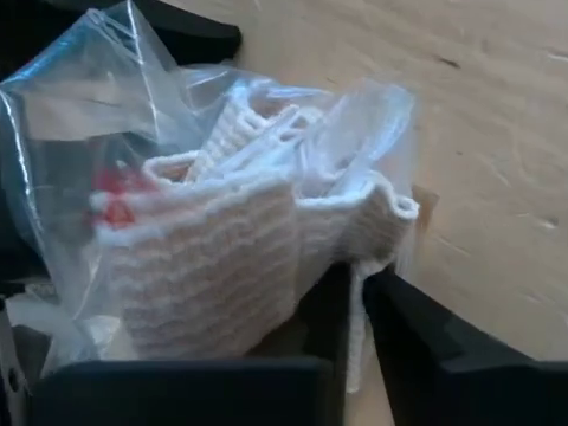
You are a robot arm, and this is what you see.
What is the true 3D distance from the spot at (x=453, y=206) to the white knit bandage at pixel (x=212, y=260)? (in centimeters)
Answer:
Just about 5.5 cm.
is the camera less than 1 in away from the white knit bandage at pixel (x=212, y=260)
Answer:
no
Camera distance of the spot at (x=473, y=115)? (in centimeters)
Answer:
Roughly 7.8 cm.
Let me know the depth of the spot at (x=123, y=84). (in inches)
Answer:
Around 4.1 in.
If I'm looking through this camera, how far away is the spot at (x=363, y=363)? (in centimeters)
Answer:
About 11.1 cm.
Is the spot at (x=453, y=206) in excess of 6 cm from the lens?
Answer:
yes
